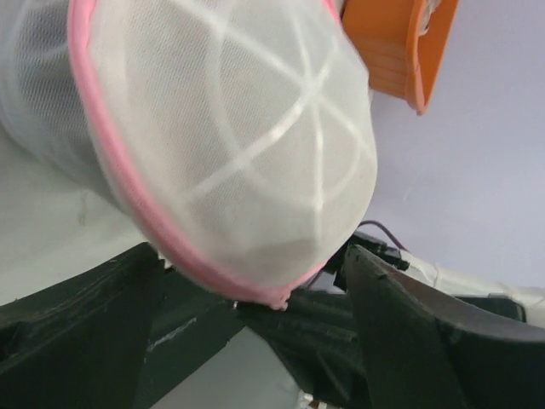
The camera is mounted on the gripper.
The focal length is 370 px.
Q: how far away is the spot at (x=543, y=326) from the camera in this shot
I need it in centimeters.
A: ~17.3 centimeters
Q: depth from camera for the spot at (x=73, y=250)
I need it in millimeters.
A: ~223 millimeters
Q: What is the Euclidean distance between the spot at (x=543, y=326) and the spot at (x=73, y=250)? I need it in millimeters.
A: ~256 millimeters
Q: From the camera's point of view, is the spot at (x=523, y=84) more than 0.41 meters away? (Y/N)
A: Y
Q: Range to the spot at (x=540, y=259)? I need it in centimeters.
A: ~67.5 centimeters
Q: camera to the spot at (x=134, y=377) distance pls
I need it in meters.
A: ~0.119 meters
